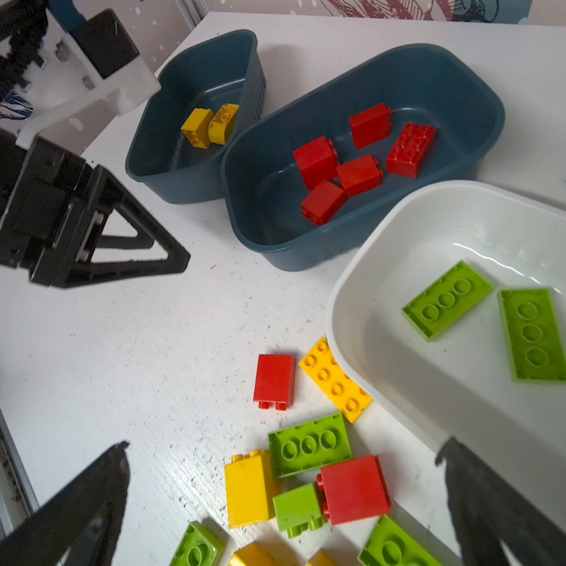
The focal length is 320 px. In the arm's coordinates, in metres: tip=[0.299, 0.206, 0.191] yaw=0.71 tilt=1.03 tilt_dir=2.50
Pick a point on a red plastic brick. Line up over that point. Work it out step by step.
Red plastic brick: pixel (350, 482)
Where the gripper would land: (358, 467)
Error right in the picture: about -0.006 m
Error up in the picture: about -0.008 m
Picture right, in the arm's axes = (cos(yaw), sin(yaw)) = (cos(0.71), sin(0.71)) = (0.758, 0.652)
Picture up, in the arm's axes = (-sin(yaw), cos(yaw)) = (-0.652, 0.758)
Move = error right * picture right + error up * picture up = -0.006 * (0.758, 0.652) + (-0.008) * (-0.652, 0.758) = (0.001, -0.010) m
Target = tip + move = (0.299, 0.206) + (0.001, -0.010) = (0.300, 0.196) m
Distance to move = sqrt(0.001^2 + (-0.010)^2) = 0.010 m
Lined up to begin with (within 0.02 m)? 0.010 < 0.02, so yes
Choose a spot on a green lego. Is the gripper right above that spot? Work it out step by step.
Green lego: pixel (457, 291)
Where the gripper would land: (358, 467)
Error right in the picture: about 0.091 m
Error up in the picture: about 0.113 m
Picture right, in the arm's axes = (cos(yaw), sin(yaw)) = (cos(0.71), sin(0.71)) = (0.758, 0.652)
Picture up, in the arm's axes = (-sin(yaw), cos(yaw)) = (-0.652, 0.758)
Move = error right * picture right + error up * picture up = 0.091 * (0.758, 0.652) + 0.113 * (-0.652, 0.758) = (-0.005, 0.145) m
Target = tip + move = (0.299, 0.206) + (-0.005, 0.145) = (0.294, 0.351) m
Distance to move = sqrt((-0.005)^2 + 0.145^2) = 0.145 m
Lined up (within 0.02 m)? 0.145 >= 0.02, so no
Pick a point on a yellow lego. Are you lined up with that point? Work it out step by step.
Yellow lego: pixel (319, 364)
Where the gripper would land: (358, 467)
Error right in the picture: about -0.027 m
Error up in the picture: about 0.073 m
Picture right, in the arm's axes = (cos(yaw), sin(yaw)) = (cos(0.71), sin(0.71)) = (0.758, 0.652)
Picture up, in the arm's axes = (-sin(yaw), cos(yaw)) = (-0.652, 0.758)
Move = error right * picture right + error up * picture up = -0.027 * (0.758, 0.652) + 0.073 * (-0.652, 0.758) = (-0.068, 0.038) m
Target = tip + move = (0.299, 0.206) + (-0.068, 0.038) = (0.231, 0.244) m
Distance to move = sqrt((-0.068)^2 + 0.038^2) = 0.078 m
Lined up (within 0.02 m)? 0.078 >= 0.02, so no
